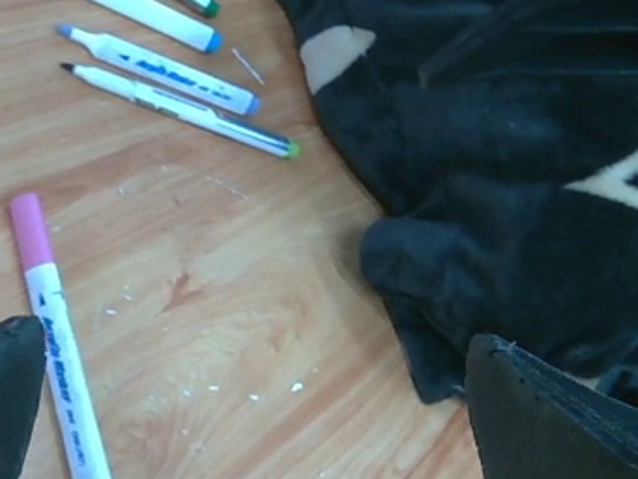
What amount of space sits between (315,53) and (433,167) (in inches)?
4.10

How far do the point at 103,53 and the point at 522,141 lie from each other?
0.20 m

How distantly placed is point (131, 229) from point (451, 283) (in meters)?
0.15

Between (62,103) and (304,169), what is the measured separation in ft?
0.47

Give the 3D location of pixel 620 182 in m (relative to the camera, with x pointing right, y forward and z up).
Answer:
(0.132, 0.334, 0.025)

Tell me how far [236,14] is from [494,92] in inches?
6.27

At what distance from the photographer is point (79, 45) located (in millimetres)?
339

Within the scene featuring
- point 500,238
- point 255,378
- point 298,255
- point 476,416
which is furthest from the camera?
point 298,255

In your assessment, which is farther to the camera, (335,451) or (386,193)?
(386,193)

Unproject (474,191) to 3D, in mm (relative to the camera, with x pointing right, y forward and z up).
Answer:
(76, 372, 24)

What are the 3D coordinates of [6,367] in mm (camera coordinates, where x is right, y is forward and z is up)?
(-55, 124, -23)

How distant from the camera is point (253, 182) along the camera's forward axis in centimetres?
37.8

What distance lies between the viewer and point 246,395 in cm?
31.7

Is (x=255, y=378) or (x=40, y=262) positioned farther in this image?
(x=255, y=378)

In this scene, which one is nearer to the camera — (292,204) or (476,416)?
(476,416)

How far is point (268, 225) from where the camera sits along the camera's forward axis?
1.223ft

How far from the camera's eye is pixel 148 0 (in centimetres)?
36.7

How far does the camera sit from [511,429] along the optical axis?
0.12 metres

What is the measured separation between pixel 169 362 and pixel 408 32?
222 millimetres

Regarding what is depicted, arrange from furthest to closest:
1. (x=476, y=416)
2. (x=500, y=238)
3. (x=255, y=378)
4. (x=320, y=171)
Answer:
(x=320, y=171)
(x=500, y=238)
(x=255, y=378)
(x=476, y=416)

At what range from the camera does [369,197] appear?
0.44 m

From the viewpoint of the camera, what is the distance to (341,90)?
42.3cm

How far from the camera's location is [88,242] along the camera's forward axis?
29.6 centimetres
